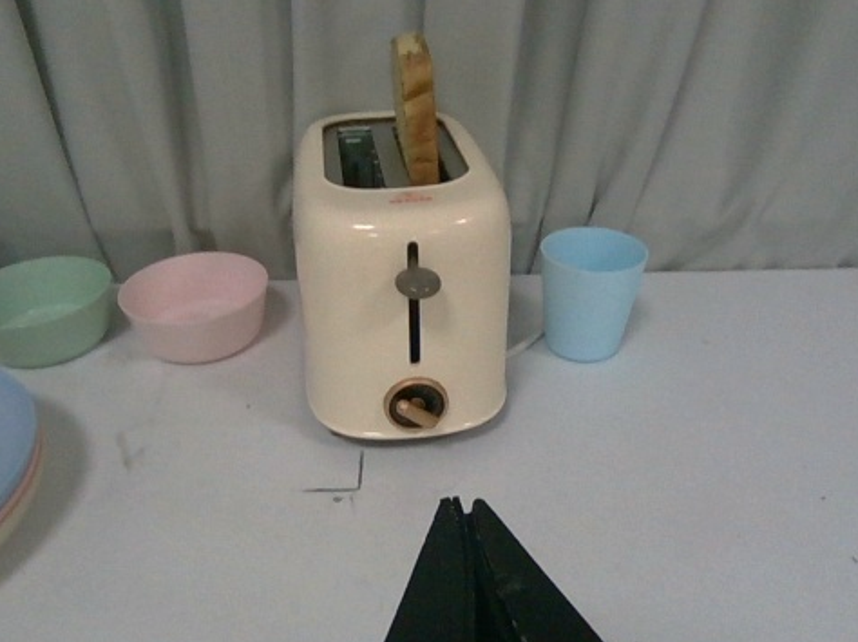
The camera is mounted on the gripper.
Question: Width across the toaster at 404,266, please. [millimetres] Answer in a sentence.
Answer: The toaster at 404,266 is roughly 123 mm across.

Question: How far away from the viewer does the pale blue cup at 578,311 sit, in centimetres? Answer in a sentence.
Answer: From the lens, the pale blue cup at 578,311 is about 52.0 cm away.

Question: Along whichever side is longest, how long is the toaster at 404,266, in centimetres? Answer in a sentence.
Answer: The longest measurement of the toaster at 404,266 is around 18.8 cm.

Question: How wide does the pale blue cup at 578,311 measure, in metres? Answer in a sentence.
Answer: The real width of the pale blue cup at 578,311 is roughly 0.064 m.

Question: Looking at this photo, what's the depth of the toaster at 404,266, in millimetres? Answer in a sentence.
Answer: The z-distance from the camera to the toaster at 404,266 is 396 mm.

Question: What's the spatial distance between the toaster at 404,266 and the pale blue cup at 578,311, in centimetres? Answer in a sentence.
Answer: The real-world distance between the toaster at 404,266 and the pale blue cup at 578,311 is approximately 18.1 cm.

